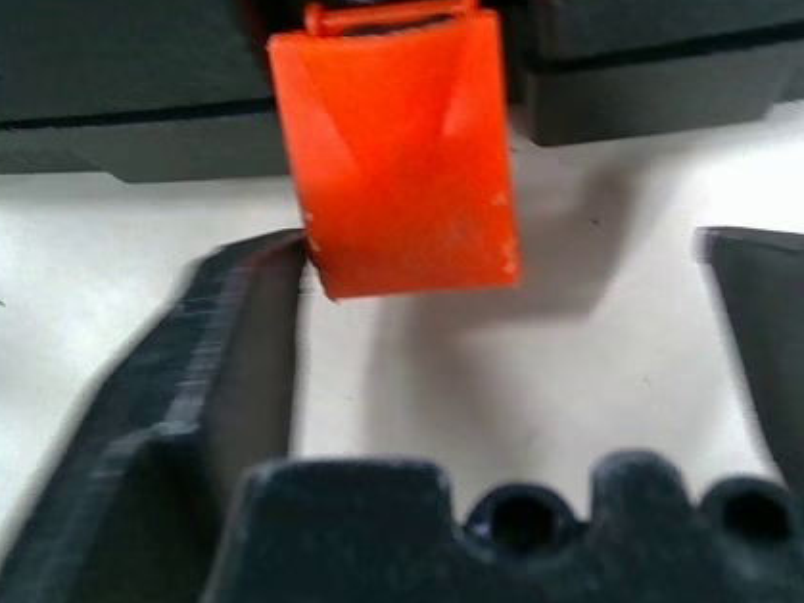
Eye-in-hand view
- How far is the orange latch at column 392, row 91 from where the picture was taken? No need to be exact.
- 9 cm
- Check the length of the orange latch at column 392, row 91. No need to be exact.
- 4 cm
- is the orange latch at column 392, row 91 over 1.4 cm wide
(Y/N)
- Y
